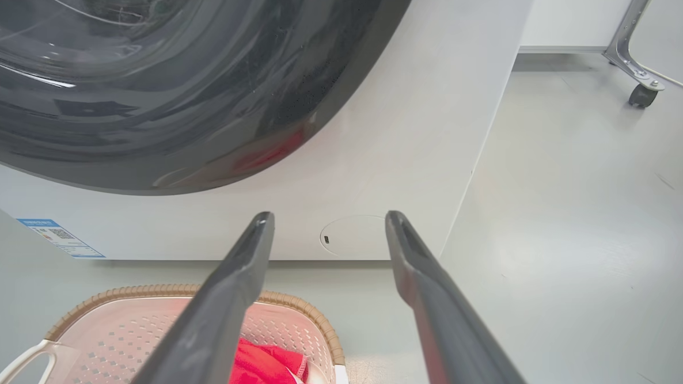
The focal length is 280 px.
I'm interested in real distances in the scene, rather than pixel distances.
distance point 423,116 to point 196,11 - 19.1cm
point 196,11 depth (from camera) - 20.4cm
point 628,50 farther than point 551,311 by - 39.9cm
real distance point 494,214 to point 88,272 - 73.2cm
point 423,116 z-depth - 25.6cm
